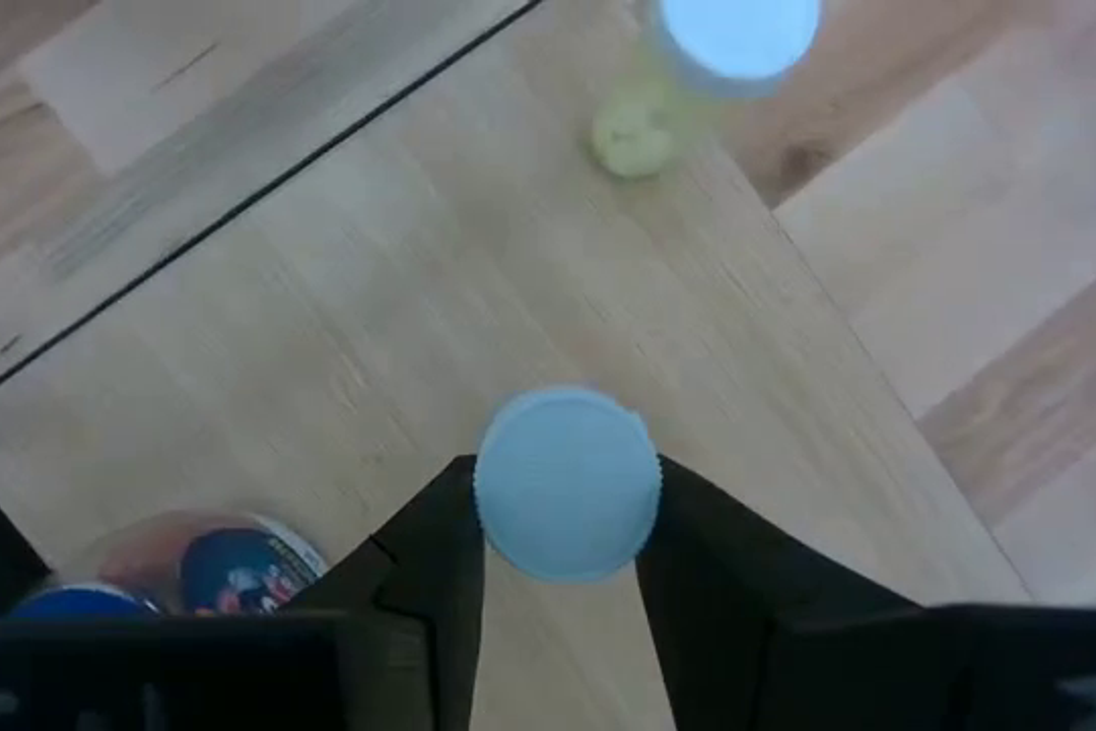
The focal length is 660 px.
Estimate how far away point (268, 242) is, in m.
0.160
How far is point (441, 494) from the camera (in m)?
0.089
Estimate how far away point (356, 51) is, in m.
0.205
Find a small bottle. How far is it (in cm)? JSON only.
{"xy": [721, 47], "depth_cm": 10.3}
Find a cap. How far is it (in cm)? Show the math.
Position in the image: (569, 466)
Edges: (568, 386), (568, 579)
Size in the image = 579 − 386 = 193 px
Actual size ≈ 2.6 cm
Depth = focal length × actual size ÷ size in the image = 660 × 2.6 ÷ 193 = 8.9 cm
